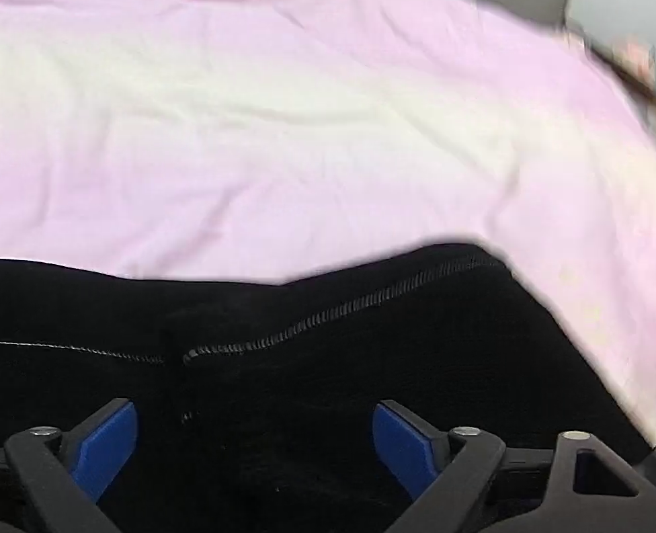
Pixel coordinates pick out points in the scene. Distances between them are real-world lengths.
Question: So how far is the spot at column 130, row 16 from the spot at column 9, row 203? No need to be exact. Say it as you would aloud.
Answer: Thirty-seven centimetres.

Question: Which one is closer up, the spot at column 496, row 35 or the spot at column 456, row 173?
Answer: The spot at column 456, row 173.

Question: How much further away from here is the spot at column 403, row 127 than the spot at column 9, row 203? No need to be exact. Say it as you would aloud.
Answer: Twenty-five centimetres.

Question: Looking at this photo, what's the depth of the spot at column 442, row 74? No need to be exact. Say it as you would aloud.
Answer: Seventy centimetres.

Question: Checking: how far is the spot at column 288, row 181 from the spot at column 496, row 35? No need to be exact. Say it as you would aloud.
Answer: Sixty-four centimetres.

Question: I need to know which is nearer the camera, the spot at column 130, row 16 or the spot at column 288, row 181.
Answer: The spot at column 288, row 181.

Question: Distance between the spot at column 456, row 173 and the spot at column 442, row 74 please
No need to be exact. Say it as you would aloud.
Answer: Twenty-six centimetres.

